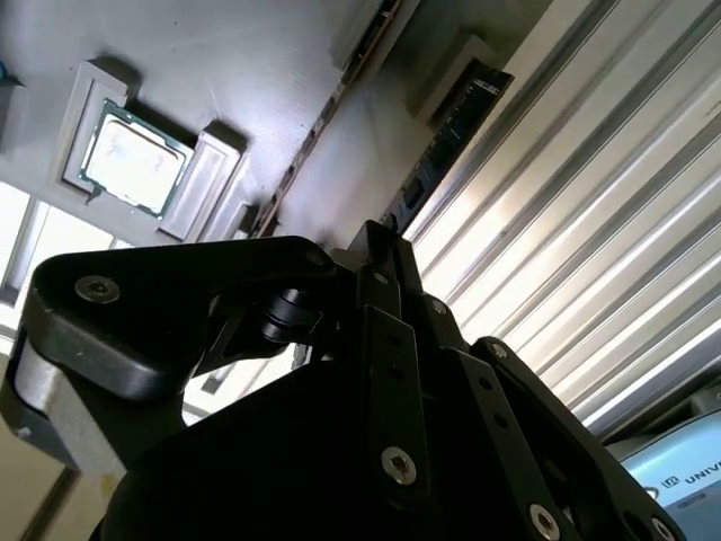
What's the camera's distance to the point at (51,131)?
7.2 in
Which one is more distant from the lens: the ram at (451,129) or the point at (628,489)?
the ram at (451,129)
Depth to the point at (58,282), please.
2.8 in
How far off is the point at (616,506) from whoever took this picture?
3.0 in
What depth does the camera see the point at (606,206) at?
8.4 in
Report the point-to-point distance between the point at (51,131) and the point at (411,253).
6.3 in
